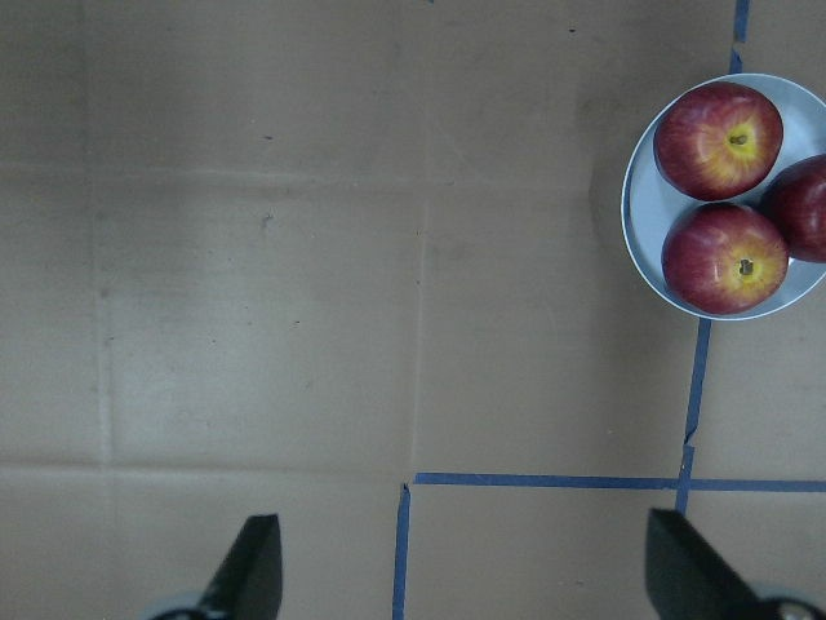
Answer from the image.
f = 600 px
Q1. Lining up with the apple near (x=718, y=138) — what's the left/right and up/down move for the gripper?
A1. right: 18.5 centimeters, up: 14.8 centimeters

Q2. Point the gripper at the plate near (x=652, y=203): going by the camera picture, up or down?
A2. up

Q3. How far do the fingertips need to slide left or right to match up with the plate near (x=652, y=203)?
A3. right: 16.9 centimeters

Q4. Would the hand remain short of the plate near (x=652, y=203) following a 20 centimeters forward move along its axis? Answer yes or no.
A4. yes

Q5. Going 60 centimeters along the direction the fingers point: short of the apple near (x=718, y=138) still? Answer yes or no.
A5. no

